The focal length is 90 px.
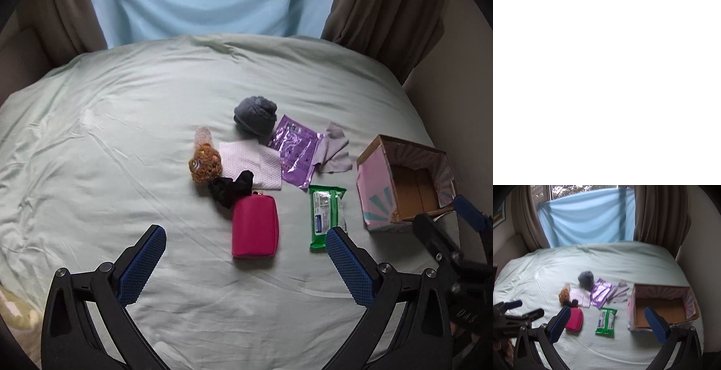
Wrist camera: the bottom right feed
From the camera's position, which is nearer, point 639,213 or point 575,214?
point 639,213

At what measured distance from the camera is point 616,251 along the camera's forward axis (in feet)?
2.167

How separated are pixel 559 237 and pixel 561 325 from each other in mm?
1273

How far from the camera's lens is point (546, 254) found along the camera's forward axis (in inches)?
30.79

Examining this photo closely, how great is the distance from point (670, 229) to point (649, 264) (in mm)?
552

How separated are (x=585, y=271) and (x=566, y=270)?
206mm

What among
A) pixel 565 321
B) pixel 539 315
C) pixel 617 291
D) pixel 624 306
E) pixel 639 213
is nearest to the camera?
pixel 565 321

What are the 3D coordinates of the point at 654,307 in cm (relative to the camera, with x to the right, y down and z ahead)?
(22.0, 11.6, 35.4)

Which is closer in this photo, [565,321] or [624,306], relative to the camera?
[565,321]

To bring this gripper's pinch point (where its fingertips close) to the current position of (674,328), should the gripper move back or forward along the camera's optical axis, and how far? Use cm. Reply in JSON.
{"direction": "back", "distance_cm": 7.1}

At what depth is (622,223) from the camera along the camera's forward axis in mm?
813

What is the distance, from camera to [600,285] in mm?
468

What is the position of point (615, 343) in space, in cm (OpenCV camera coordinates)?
(3.2, 23.3, 27.9)

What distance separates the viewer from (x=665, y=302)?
360mm

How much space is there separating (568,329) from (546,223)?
4.352ft

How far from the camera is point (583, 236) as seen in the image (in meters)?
0.968

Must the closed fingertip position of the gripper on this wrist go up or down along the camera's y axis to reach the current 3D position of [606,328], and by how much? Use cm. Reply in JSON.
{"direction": "down", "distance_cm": 14.3}

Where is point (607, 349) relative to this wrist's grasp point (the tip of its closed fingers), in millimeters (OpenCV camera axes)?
(1, 217, 133)

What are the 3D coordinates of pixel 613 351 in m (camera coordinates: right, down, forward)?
(0.025, 0.260, 0.255)

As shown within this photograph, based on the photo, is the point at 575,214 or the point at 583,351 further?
the point at 575,214

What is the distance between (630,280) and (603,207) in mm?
838

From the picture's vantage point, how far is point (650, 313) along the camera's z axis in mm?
100

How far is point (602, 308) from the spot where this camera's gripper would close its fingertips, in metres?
0.259

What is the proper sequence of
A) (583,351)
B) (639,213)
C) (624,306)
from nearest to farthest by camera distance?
(583,351)
(624,306)
(639,213)

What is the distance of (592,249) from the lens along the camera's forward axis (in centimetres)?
69.2

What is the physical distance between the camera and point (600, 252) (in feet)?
2.209

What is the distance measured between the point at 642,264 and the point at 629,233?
568 mm
